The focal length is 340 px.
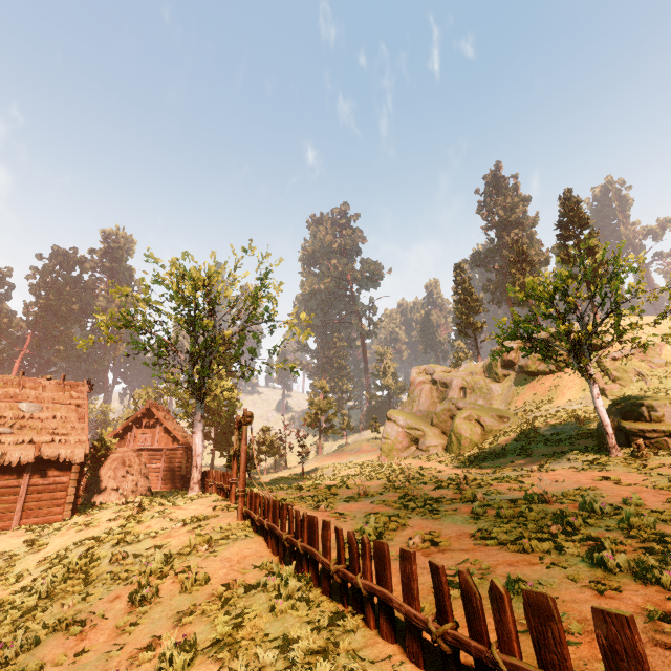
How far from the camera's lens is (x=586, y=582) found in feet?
18.5

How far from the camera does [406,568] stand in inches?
178

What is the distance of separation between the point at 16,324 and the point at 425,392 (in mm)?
74434

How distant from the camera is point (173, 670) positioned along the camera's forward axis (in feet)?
16.4

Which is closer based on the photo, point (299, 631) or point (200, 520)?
point (299, 631)

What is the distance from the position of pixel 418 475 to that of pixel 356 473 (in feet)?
19.6

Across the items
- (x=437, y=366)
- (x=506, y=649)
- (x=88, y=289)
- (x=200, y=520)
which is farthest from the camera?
(x=88, y=289)

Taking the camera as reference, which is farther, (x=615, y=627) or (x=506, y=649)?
(x=506, y=649)

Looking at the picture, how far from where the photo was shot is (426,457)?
98.5 ft

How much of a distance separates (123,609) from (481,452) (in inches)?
942

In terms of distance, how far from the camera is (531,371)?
1320 inches

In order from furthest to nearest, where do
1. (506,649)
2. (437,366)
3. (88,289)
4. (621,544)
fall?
(88,289) > (437,366) > (621,544) > (506,649)

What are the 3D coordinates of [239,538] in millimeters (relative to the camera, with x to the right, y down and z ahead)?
(-2859, 6047, 10000)

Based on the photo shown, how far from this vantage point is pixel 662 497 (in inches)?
410

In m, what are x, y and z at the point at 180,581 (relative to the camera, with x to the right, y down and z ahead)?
(-3.78, 6.01, 8.20)

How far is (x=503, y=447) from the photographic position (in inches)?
941

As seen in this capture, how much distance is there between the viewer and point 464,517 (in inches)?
392

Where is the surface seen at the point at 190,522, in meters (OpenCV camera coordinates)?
(-5.28, 6.81, 12.20)

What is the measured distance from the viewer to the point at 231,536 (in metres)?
10.0

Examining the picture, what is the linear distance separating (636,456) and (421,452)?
1834cm

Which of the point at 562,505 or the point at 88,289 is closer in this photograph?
the point at 562,505

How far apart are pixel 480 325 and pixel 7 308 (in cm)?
8386

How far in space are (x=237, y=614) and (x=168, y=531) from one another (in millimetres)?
7299
